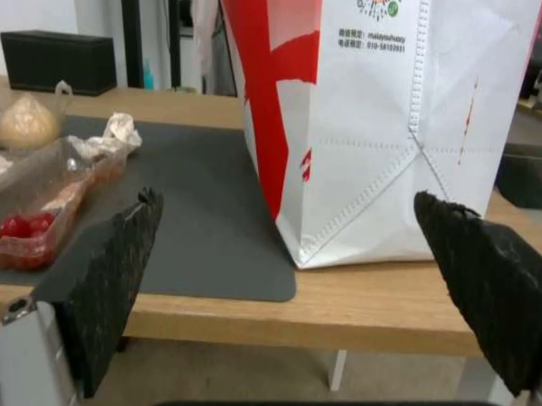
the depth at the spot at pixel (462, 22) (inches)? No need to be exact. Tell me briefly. I'd say 10 inches.
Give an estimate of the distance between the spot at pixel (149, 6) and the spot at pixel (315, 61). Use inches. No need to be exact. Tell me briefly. I get 48 inches.
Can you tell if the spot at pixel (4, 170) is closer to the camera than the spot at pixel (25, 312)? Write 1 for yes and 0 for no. 0
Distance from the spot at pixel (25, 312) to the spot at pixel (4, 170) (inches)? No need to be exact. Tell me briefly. ~15 inches
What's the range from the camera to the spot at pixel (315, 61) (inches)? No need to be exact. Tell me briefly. 10 inches, roughly.
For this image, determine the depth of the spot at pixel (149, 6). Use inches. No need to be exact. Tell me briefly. The spot at pixel (149, 6) sits about 48 inches away.
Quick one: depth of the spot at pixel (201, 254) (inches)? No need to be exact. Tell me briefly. 12 inches from the camera.
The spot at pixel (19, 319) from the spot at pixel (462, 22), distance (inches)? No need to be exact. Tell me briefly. Estimated: 12 inches.
